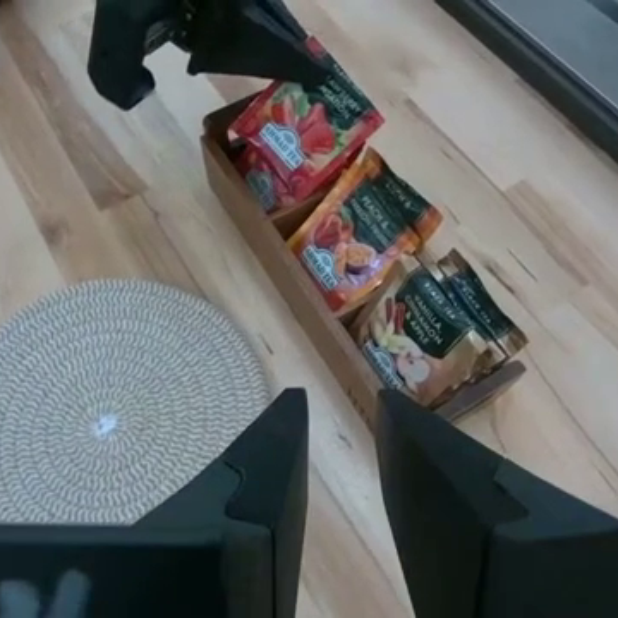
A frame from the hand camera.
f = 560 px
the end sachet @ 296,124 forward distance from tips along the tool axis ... 272 mm.
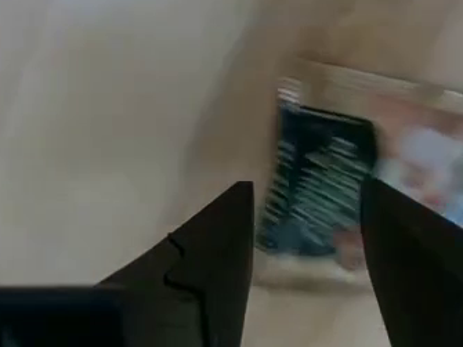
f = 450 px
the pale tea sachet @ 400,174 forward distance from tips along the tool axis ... 18 mm.
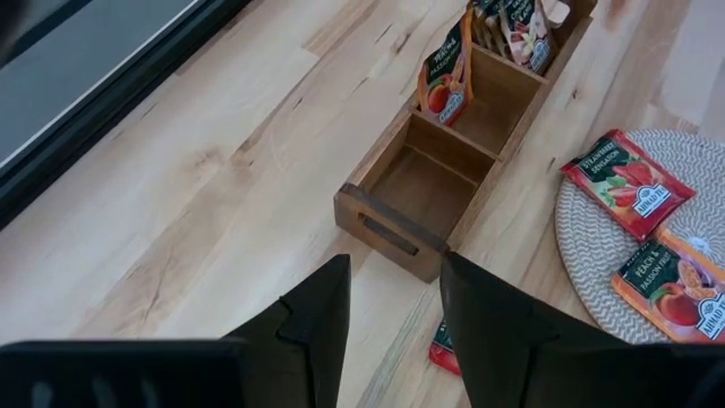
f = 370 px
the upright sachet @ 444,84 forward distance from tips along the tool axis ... 173 mm.
